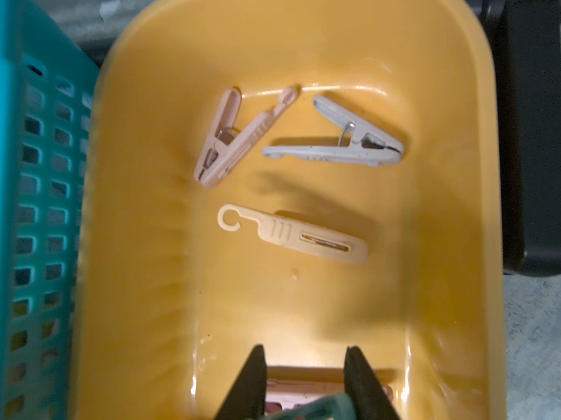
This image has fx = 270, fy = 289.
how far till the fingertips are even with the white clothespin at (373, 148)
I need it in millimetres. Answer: 89 millimetres
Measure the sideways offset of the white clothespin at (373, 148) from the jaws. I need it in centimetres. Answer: Right 3.9 centimetres
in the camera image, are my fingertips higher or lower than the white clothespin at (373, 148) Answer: Lower
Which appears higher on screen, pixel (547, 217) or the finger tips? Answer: Pixel (547, 217)
